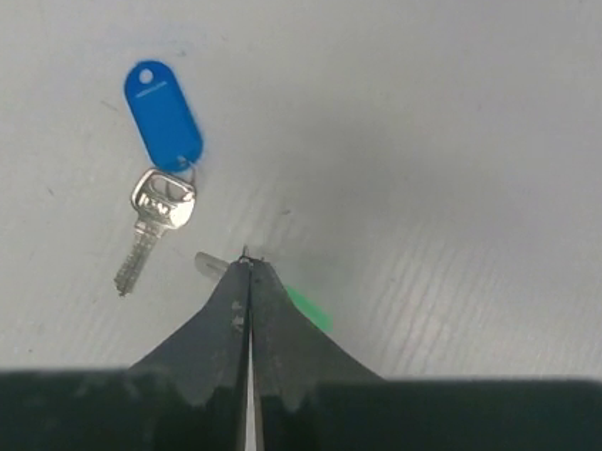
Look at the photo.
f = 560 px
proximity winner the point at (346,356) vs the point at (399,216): The point at (346,356).
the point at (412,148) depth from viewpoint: 21.7 cm.
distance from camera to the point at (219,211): 21.9 cm.
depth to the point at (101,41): 22.5 cm.
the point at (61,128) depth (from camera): 22.4 cm.
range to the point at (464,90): 21.7 cm.
